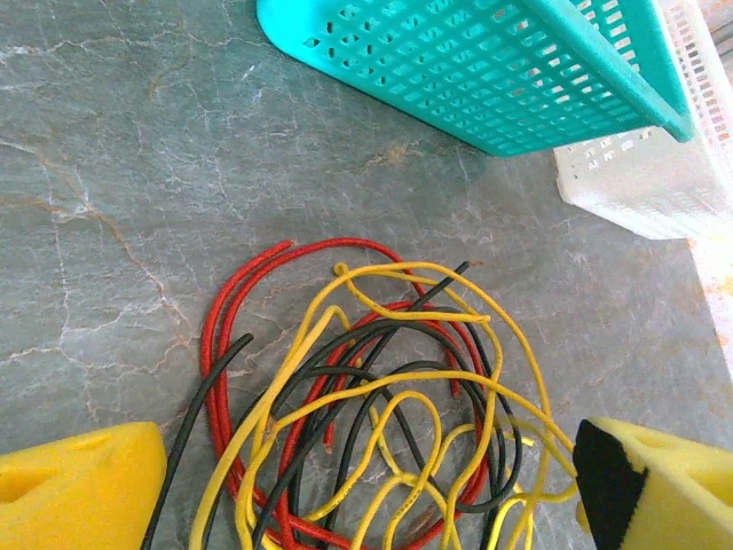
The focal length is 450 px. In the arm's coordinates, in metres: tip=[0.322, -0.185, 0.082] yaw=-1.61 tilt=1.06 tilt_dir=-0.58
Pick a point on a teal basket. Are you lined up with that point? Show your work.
Teal basket: at (518, 77)
Going straight down, the gripper lands at: (237, 449)
Error right in the image ≈ 0.090 m
Error up in the image ≈ 0.160 m
Image right, in the arm's axes = (cos(yaw), sin(yaw)) = (cos(-1.61), sin(-1.61)) = (-0.039, -0.999)
Image up, in the arm's axes = (-sin(yaw), cos(yaw)) = (0.999, -0.039)
Move = error right · image right + error up · image up = 0.090 · (-0.039, -0.999) + 0.160 · (0.999, -0.039) = (0.156, -0.096) m
Goal = tip + move = (0.322, -0.185) + (0.156, -0.096) = (0.478, -0.281) m
Distance to move = √(0.156² + (-0.096)²) = 0.183 m
Lined up (within 0.02 m)? 0.183 ≥ 0.02, so no
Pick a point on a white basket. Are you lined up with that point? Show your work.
White basket: at (662, 188)
Going straight down, the gripper lands at: (237, 449)
Error right in the image ≈ 0.260 m
Error up in the image ≈ 0.169 m
Image right, in the arm's axes = (cos(yaw), sin(yaw)) = (cos(-1.61), sin(-1.61)) = (-0.039, -0.999)
Image up, in the arm's axes = (-sin(yaw), cos(yaw)) = (0.999, -0.039)
Move = error right · image right + error up · image up = 0.260 · (-0.039, -0.999) + 0.169 · (0.999, -0.039) = (0.159, -0.266) m
Goal = tip + move = (0.322, -0.185) + (0.159, -0.266) = (0.481, -0.451) m
Distance to move = √(0.159² + (-0.266)²) = 0.310 m
Lined up (within 0.02 m)? 0.310 ≥ 0.02, so no
